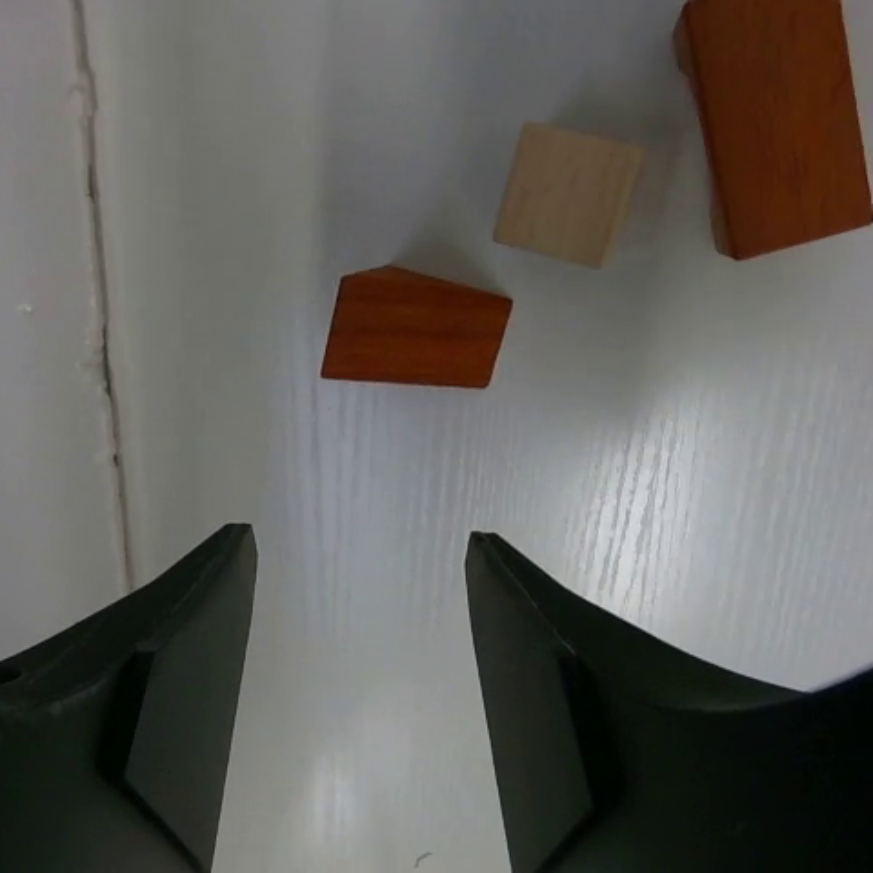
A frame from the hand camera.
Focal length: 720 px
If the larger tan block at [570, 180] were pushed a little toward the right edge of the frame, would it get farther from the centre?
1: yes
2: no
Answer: 1
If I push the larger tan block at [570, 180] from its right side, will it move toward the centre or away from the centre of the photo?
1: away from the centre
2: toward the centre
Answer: 2
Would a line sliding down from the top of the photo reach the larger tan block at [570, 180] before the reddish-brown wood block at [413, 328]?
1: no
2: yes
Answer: 2
